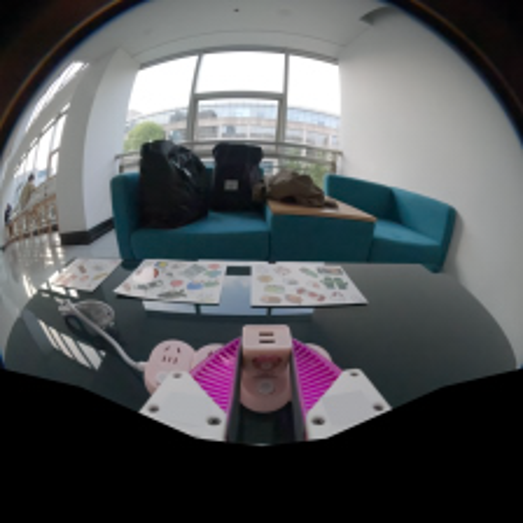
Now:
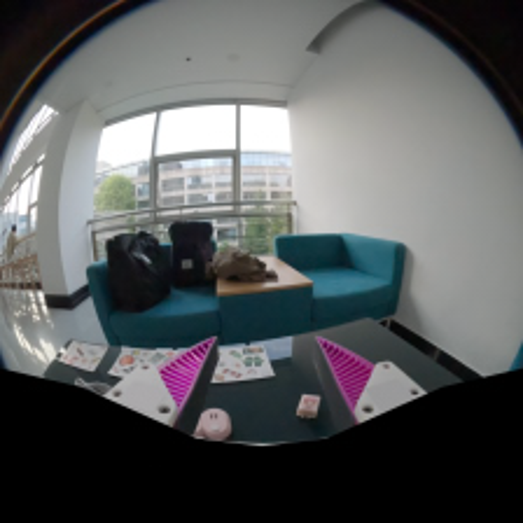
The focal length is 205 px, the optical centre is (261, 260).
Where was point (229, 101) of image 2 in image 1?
[278, 50]
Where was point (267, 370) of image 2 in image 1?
[356, 294]
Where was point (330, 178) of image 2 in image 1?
[383, 133]
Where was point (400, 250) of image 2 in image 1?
[452, 215]
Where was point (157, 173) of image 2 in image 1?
[196, 110]
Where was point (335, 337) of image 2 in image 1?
[413, 273]
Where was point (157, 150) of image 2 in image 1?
[198, 88]
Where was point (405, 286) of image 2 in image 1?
[451, 252]
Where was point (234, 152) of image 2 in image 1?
[281, 96]
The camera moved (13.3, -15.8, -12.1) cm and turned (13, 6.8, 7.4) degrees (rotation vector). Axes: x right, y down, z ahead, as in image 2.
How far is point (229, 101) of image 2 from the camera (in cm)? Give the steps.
Match in image 1: (278, 50)
Lens distortion: too large to triangulate
Depth ≈ 258.7 cm
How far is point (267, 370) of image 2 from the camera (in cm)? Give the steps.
Match in image 1: (356, 294)
Lens distortion: too large to triangulate
Depth ≈ 47.4 cm
